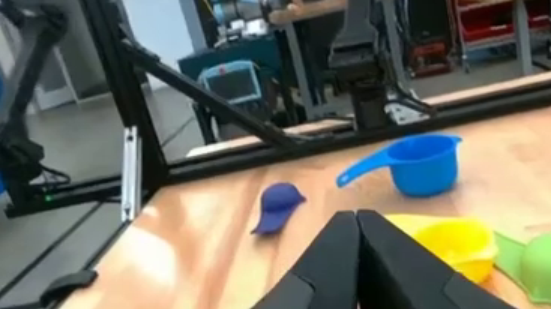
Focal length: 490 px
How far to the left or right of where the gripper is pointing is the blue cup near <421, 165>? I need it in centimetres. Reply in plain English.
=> The lateral move that lines the hand up with the blue cup near <421, 165> is 11.3 centimetres right.
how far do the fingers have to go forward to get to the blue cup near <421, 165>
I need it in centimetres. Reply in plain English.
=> The fingertips would come level with the blue cup near <421, 165> after a forward move of 38.7 centimetres.
